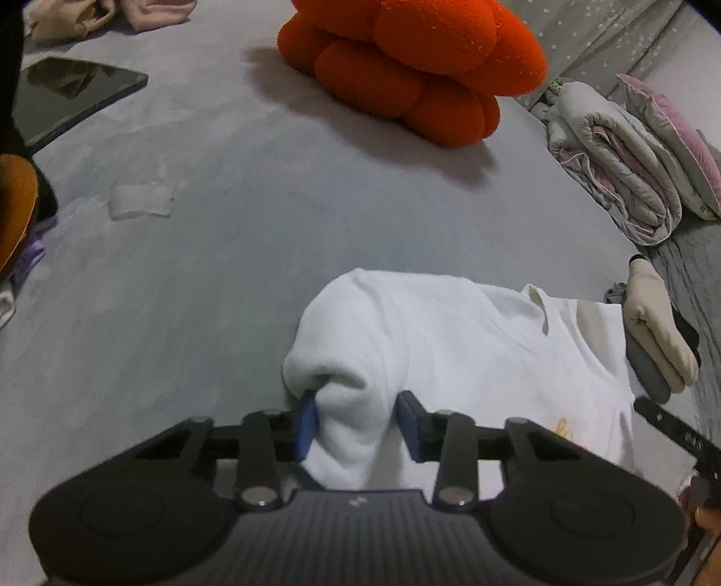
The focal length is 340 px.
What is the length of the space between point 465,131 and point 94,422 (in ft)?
1.524

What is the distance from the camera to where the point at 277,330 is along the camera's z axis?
176 millimetres

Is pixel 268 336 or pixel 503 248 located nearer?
pixel 268 336

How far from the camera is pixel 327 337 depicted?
15.0 centimetres

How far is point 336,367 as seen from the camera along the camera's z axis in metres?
0.137

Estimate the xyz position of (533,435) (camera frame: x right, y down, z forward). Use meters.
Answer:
(0.050, 0.035, 0.083)

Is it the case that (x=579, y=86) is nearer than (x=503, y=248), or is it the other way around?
(x=503, y=248)

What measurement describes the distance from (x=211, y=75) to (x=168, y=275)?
0.278 metres

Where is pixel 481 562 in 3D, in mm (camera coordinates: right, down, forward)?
(20, 40, 40)

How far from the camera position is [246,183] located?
21.8 centimetres

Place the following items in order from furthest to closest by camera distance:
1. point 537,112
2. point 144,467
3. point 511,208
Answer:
1. point 537,112
2. point 511,208
3. point 144,467

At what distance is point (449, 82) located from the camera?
0.329m

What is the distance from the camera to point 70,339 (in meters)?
0.120

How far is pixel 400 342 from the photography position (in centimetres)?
16.9

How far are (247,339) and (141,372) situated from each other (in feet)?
0.189

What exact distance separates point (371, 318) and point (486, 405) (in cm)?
9.4

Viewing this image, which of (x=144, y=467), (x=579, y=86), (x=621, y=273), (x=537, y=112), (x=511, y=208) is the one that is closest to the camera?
(x=144, y=467)

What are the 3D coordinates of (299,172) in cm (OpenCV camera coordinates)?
(-4.6, -11.2, 24.6)

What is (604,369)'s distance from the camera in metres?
0.263

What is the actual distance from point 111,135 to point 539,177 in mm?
674

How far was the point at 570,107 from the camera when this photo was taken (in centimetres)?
73.3

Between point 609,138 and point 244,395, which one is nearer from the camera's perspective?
point 244,395

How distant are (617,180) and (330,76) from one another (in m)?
0.873
